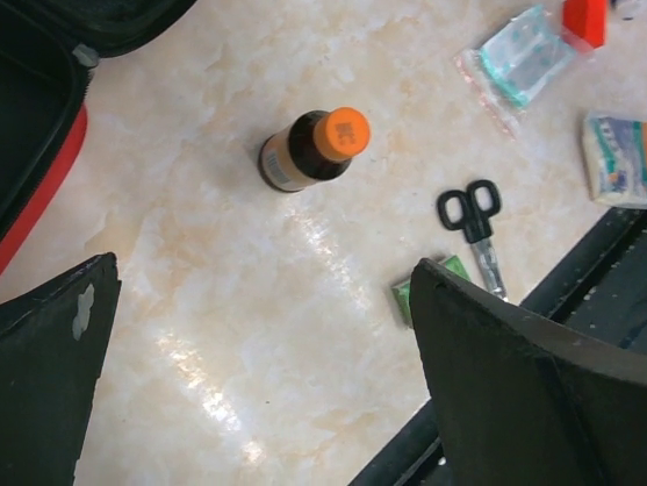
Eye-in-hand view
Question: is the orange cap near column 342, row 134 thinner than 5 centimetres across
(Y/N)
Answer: Y

